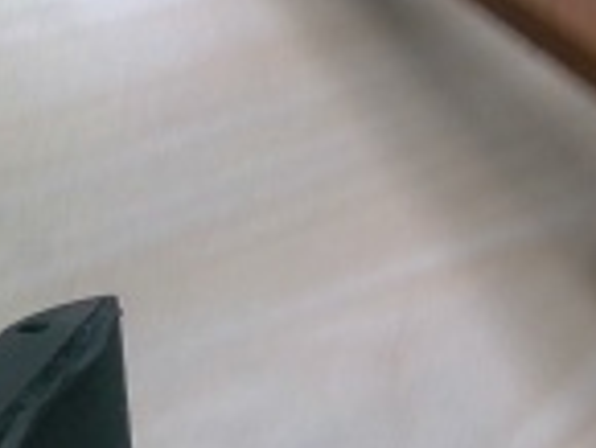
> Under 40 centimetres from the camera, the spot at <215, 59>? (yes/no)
Yes
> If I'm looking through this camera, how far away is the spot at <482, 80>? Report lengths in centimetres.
20.7 centimetres
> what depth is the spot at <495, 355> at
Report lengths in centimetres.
16.2 centimetres
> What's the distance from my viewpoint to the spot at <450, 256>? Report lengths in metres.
0.175 metres
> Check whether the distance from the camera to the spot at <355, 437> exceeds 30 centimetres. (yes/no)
No
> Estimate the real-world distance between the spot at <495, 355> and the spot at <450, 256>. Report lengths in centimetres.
2.3 centimetres
